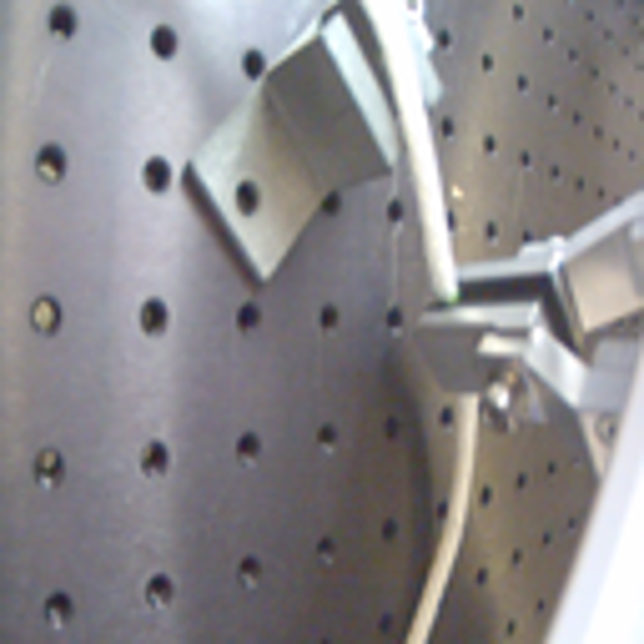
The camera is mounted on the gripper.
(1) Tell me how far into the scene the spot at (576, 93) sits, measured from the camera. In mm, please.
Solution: Roughly 235 mm.
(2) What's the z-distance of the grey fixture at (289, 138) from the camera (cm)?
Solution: Depth: 13.7 cm.
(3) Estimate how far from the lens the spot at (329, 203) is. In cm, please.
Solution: Roughly 15.3 cm.
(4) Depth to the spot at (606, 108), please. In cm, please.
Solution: Around 25.8 cm.
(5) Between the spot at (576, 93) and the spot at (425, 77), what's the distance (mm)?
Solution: Estimated: 145 mm.
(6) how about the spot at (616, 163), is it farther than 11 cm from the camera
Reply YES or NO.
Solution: YES.
